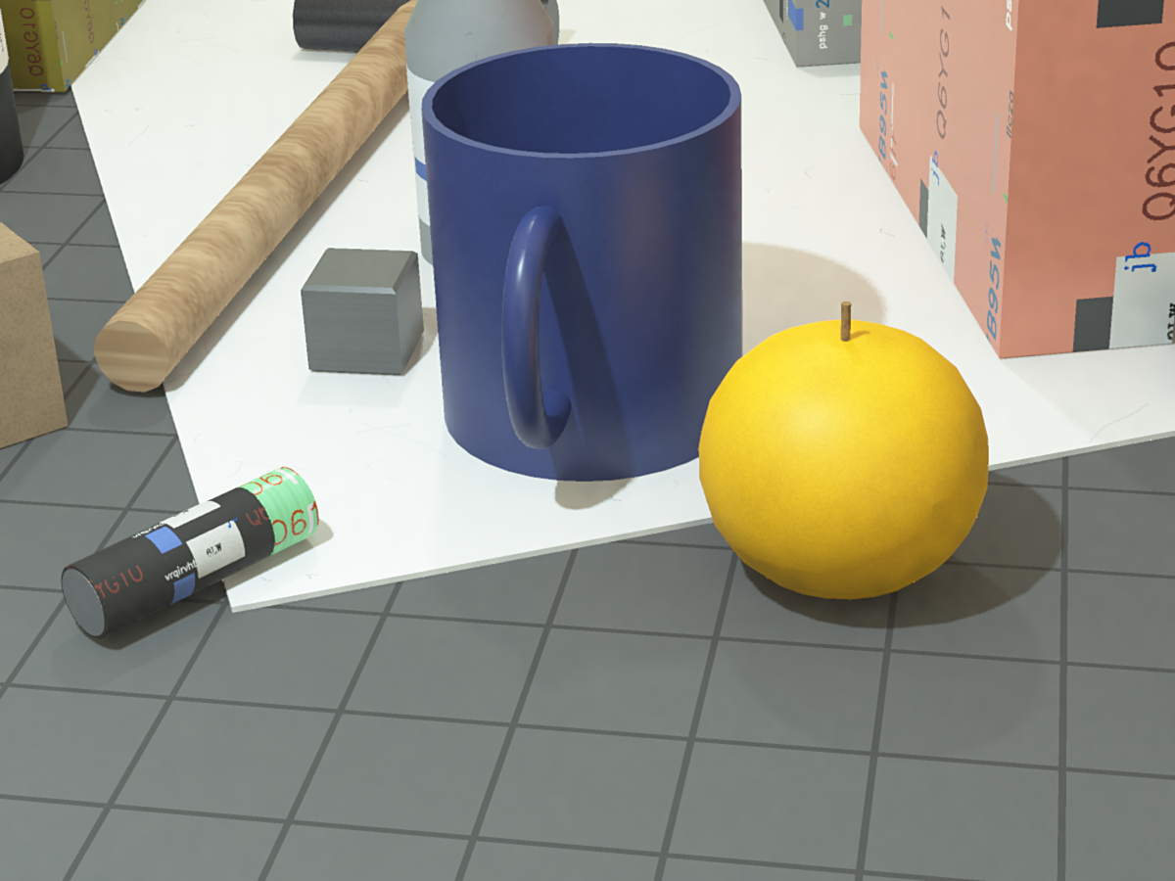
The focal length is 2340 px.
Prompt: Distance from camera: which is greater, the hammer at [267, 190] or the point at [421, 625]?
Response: The hammer at [267, 190] is deeper.

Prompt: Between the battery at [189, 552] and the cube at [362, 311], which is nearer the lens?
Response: The battery is closer.

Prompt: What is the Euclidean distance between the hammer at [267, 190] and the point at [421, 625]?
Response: Close to 247mm.

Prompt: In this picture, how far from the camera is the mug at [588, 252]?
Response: Close to 639mm.

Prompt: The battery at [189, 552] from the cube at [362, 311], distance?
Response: Roughly 135mm.

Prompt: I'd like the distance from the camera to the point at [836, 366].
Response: Around 587mm.

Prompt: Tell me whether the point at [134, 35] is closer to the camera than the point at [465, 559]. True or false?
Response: false

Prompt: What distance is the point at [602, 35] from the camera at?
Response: Depth: 1009mm.

